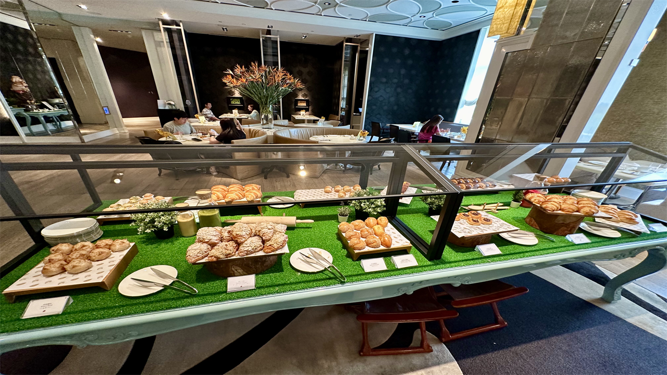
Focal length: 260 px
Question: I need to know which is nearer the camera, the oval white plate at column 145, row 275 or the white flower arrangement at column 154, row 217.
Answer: oval white plate

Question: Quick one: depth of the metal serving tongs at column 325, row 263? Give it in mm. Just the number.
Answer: 956

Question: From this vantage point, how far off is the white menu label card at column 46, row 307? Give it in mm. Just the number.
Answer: 756

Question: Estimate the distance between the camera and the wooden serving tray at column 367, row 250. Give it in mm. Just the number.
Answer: 997

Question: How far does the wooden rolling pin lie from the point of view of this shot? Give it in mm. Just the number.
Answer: 1135

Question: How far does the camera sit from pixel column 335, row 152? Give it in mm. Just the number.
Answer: 1168

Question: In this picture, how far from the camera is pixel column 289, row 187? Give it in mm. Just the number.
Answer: 1392

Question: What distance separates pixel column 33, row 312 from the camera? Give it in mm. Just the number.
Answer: 741

